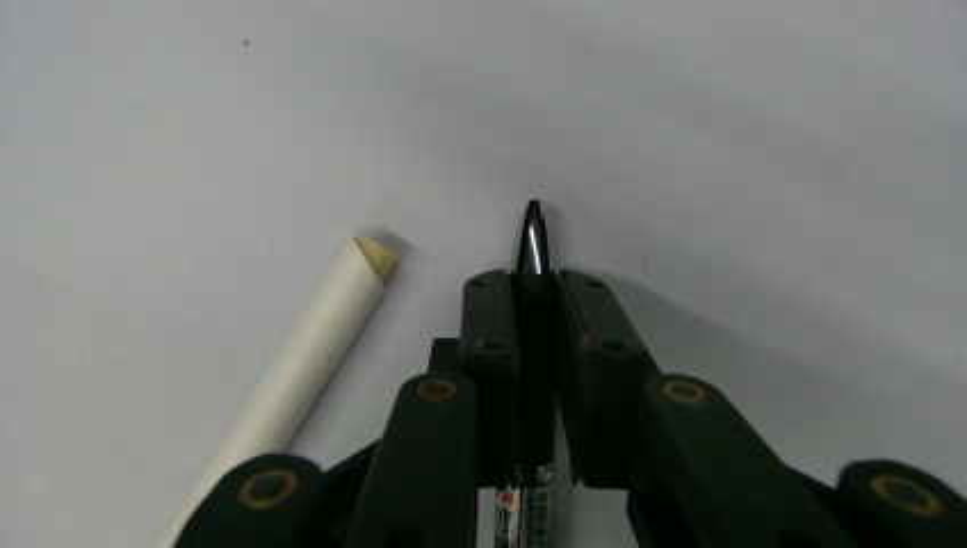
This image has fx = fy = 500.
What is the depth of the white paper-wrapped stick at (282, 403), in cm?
10.9
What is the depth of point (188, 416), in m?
0.116
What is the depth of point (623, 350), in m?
0.074
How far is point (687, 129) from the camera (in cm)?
11.3
